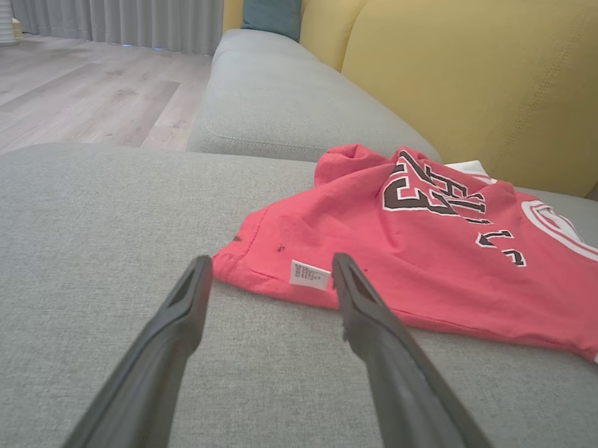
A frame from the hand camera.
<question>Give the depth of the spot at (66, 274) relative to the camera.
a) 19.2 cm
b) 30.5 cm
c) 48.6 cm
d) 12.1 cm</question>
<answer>a</answer>
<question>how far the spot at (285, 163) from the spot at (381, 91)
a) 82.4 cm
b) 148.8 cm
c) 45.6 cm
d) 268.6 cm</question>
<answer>a</answer>
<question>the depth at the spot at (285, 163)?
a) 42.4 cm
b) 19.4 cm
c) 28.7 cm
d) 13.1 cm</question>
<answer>a</answer>
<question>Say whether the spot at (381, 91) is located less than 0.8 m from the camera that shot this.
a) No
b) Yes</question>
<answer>a</answer>
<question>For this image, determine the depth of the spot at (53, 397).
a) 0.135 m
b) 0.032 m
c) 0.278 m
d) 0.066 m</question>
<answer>a</answer>
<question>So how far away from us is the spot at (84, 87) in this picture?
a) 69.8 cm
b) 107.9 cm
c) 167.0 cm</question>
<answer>c</answer>
